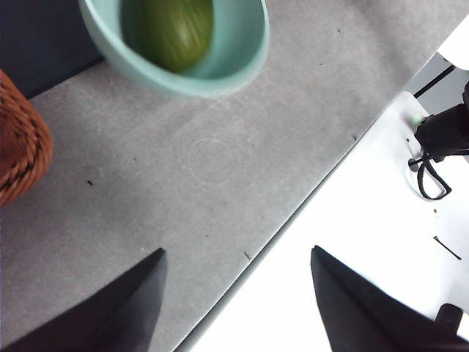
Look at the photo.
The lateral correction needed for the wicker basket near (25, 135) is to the left.
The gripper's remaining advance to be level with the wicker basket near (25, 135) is 110 mm.
